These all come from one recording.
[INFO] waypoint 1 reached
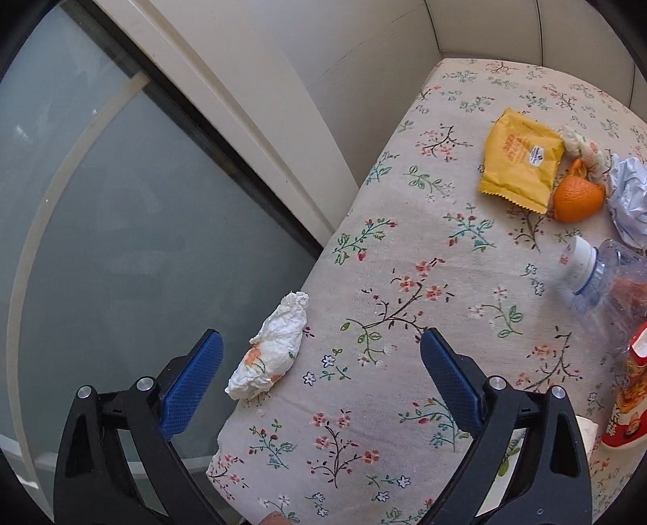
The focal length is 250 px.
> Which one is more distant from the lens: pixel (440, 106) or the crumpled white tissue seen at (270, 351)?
Pixel (440, 106)
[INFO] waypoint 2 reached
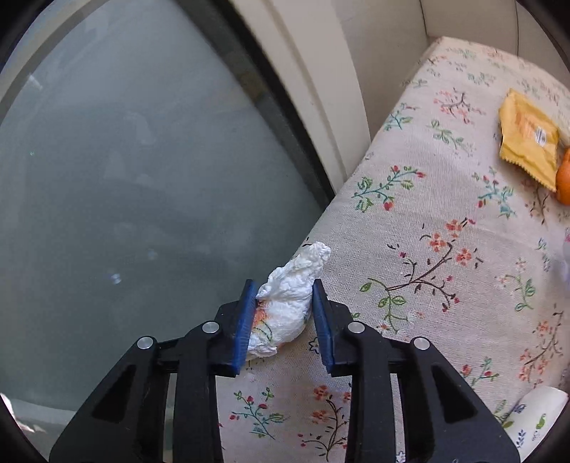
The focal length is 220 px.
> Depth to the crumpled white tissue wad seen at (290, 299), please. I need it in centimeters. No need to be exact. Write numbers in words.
Ten centimetres
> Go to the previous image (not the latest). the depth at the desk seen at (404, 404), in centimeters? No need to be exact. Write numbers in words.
Thirteen centimetres
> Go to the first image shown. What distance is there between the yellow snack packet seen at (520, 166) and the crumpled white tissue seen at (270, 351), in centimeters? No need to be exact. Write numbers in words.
Twenty-four centimetres
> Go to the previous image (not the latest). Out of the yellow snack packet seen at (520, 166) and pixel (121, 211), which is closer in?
Pixel (121, 211)
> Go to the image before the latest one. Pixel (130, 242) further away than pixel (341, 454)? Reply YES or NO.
NO
